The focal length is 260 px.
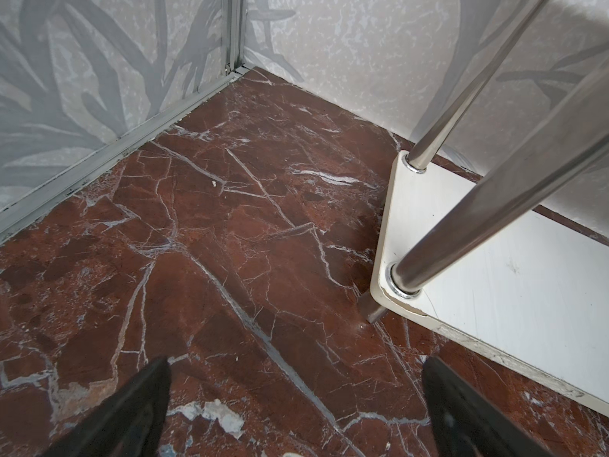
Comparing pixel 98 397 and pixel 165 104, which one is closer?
pixel 98 397

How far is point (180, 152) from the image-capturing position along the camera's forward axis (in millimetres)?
313

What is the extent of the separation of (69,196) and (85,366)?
15.5cm

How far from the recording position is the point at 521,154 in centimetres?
12.1

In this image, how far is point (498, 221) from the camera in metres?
0.13

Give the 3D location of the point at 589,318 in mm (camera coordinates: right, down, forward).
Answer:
(261, 78, 242)

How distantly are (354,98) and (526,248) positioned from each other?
1.203ft

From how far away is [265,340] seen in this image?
0.22 m

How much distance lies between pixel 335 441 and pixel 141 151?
13.14 inches

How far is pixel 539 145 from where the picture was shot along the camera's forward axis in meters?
0.11

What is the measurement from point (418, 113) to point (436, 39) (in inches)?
4.29

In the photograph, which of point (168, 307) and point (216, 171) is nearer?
point (168, 307)

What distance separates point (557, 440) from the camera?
0.24 metres

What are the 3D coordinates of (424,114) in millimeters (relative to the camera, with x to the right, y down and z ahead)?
(222, -196, 478)

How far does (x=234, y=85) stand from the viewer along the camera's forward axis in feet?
1.40

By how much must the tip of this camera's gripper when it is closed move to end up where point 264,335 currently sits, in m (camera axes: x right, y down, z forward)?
(-0.032, 0.036, 0.126)

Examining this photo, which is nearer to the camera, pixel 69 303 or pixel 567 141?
pixel 567 141

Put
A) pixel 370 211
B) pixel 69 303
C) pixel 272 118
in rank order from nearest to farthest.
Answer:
pixel 69 303, pixel 370 211, pixel 272 118

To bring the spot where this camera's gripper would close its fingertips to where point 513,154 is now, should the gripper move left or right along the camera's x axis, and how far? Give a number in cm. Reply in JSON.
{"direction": "right", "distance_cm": 10.4}

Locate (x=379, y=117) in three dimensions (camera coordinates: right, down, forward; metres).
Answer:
(0.145, -0.202, 0.504)

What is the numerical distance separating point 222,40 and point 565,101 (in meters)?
0.54

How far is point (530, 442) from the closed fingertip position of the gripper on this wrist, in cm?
6.5

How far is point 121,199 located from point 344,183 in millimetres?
266

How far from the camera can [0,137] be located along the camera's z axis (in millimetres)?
242

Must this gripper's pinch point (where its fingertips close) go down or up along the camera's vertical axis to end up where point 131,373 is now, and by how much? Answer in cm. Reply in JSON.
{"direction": "down", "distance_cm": 4.7}

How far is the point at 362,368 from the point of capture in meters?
0.23

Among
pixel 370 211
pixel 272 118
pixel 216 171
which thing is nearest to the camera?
pixel 216 171
